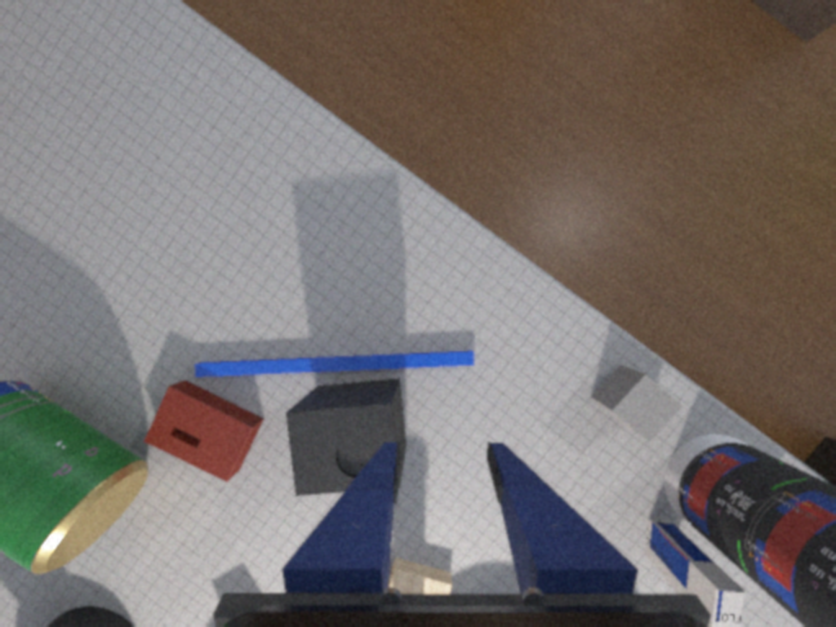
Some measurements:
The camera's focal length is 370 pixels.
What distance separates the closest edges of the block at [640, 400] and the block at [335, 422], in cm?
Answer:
13.6 centimetres
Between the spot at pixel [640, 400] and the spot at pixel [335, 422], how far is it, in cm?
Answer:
19.0 centimetres
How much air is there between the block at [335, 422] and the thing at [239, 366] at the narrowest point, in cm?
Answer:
0.9 centimetres
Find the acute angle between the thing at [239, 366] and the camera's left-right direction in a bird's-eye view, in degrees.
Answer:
3 degrees
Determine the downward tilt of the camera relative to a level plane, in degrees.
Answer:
86 degrees
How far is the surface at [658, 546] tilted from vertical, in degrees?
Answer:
0 degrees
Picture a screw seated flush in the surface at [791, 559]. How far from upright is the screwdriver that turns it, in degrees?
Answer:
90 degrees
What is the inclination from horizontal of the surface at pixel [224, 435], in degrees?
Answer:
0 degrees
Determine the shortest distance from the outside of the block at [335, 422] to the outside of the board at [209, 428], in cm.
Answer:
4.2 centimetres
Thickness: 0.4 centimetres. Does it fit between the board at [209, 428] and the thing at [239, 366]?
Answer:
yes
